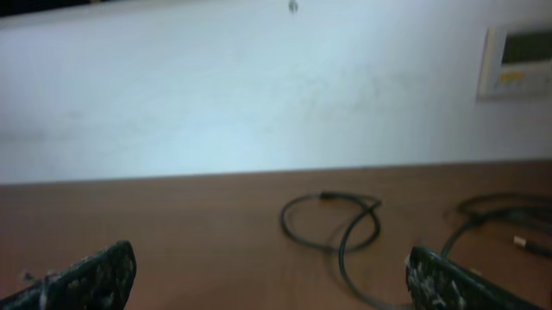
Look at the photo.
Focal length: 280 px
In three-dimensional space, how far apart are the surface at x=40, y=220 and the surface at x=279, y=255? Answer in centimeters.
Roughly 49.8cm.
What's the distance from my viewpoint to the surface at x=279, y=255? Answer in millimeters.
The surface at x=279, y=255 sits about 391mm away.
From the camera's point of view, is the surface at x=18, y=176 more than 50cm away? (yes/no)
Yes
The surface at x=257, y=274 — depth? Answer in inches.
The camera is 14.3in from the surface at x=257, y=274.
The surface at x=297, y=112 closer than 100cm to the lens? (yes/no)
Yes
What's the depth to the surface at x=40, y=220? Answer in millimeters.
I'd say 552mm.
